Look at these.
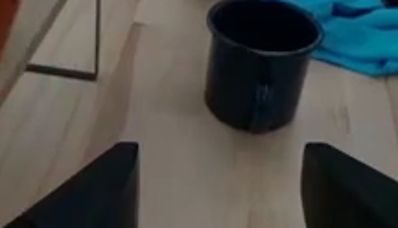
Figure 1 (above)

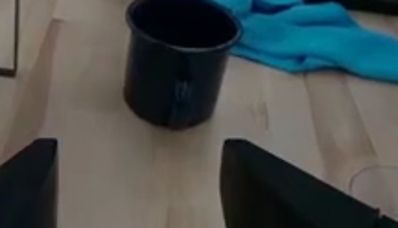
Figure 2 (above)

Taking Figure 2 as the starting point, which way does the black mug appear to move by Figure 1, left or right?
Right
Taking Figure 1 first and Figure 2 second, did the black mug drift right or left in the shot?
Left
